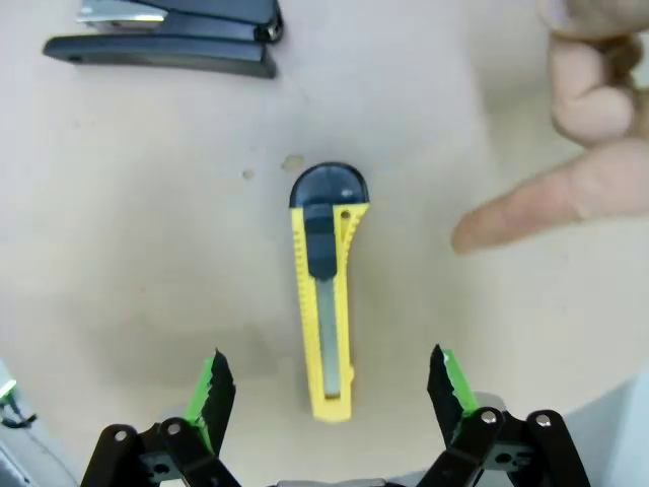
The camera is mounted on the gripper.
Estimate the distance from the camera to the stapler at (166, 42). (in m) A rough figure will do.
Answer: Around 0.13m.
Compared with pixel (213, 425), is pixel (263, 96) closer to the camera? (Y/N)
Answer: N.
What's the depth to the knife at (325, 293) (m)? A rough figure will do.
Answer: Around 0.18m.
